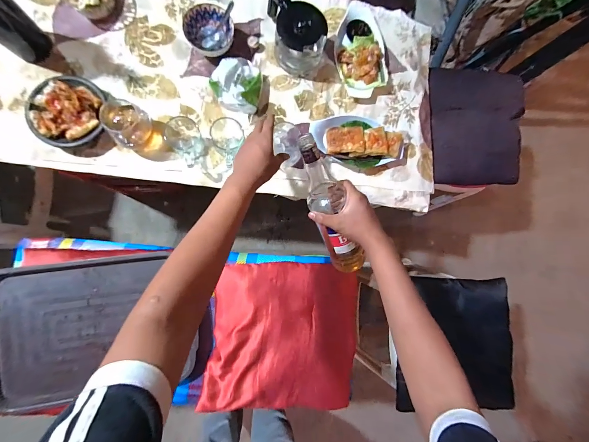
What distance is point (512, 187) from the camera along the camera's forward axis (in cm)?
126.1

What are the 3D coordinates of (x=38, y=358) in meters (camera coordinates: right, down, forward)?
(-0.551, 0.295, 0.567)

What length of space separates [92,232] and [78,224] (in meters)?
0.059

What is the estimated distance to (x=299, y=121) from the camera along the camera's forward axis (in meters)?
0.667

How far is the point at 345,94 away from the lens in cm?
67.6

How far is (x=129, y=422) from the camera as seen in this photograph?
188 millimetres

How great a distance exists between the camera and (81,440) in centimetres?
17.2

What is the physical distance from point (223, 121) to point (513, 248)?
1.636m

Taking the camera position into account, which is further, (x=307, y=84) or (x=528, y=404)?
(x=528, y=404)

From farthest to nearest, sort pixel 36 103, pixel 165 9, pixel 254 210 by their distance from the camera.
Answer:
pixel 254 210 > pixel 165 9 > pixel 36 103

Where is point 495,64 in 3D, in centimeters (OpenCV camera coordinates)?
(80.3, -62.2, 105.3)

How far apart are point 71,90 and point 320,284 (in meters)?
0.691

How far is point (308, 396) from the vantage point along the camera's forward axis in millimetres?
638

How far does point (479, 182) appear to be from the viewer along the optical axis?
2.589ft

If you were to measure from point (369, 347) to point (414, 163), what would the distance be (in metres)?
0.675

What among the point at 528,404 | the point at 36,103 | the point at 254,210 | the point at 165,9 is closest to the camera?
the point at 36,103

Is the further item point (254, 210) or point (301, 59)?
point (254, 210)

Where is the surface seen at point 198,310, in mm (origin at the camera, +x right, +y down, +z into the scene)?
(-110, 103, 302)

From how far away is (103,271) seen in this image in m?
0.612

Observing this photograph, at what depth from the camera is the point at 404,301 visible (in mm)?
395

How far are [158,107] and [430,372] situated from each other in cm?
73.6

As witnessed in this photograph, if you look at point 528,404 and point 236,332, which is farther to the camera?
point 528,404

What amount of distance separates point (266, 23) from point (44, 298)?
31.97 inches
